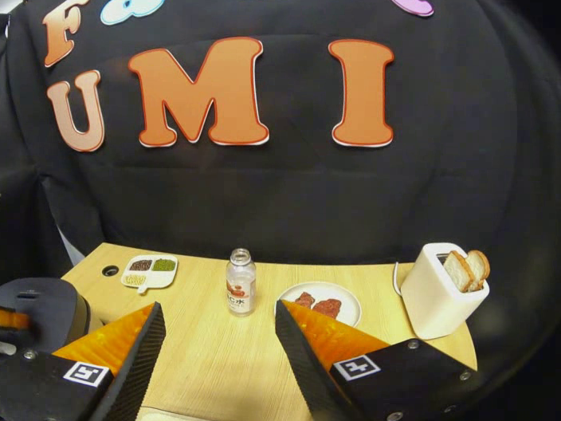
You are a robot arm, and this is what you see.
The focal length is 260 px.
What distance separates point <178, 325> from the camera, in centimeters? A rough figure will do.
50 cm
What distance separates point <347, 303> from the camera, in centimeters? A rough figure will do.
58 cm
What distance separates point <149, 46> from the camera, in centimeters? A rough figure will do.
48 cm
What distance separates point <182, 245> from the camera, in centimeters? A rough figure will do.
79 cm
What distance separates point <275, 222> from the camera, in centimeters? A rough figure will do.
73 cm
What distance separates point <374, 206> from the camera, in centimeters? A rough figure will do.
69 cm
